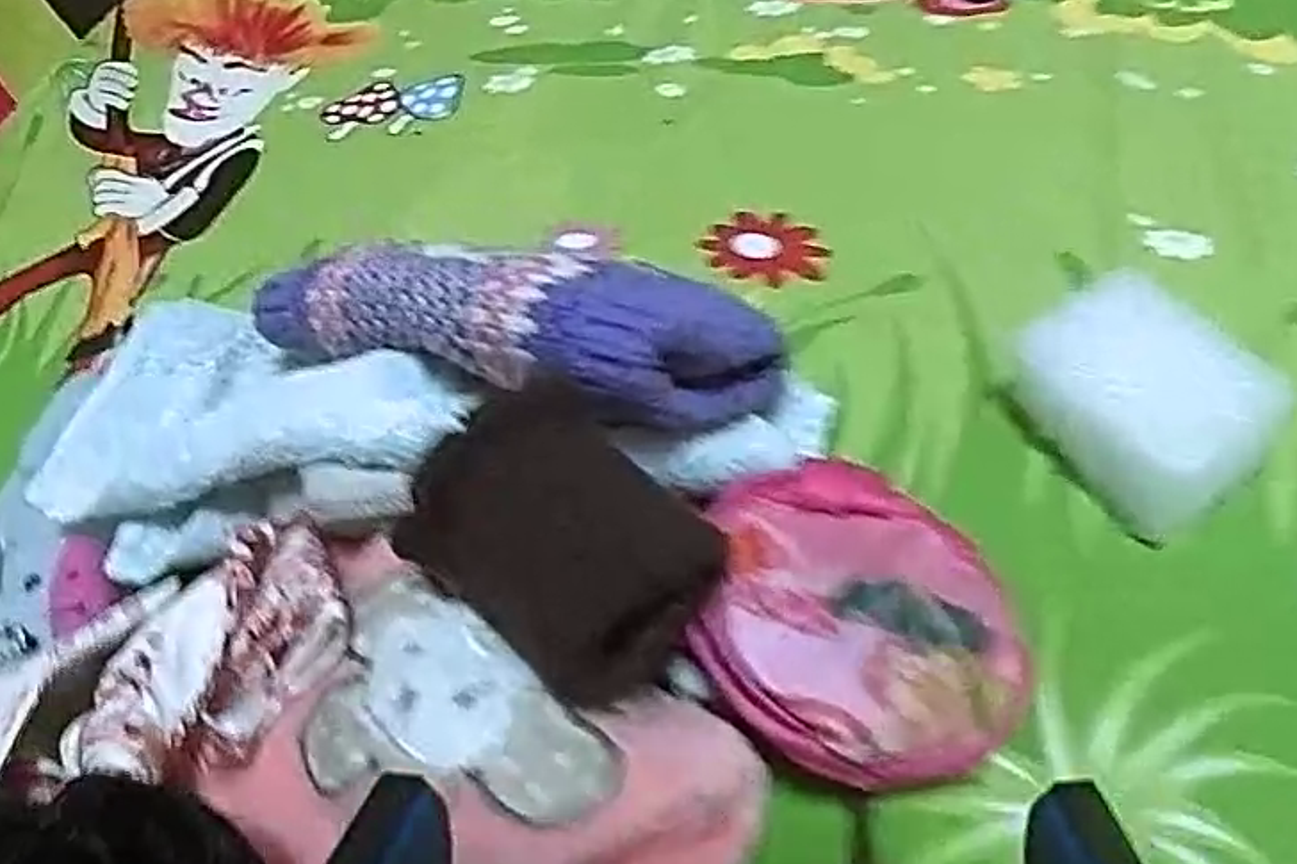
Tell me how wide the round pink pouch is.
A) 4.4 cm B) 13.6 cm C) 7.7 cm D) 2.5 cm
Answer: C)
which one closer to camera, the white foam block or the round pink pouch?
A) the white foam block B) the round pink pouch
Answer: B)
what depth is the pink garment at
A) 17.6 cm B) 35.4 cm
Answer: A)
